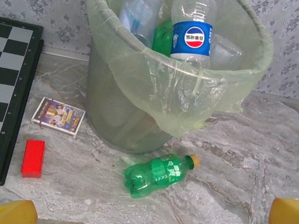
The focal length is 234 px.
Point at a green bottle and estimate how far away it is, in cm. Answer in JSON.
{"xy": [157, 173], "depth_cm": 43.1}
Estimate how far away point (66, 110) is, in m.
0.475
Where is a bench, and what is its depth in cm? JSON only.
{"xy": [241, 178], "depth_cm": 56.2}
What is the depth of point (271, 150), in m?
0.644
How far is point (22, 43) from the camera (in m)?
0.492
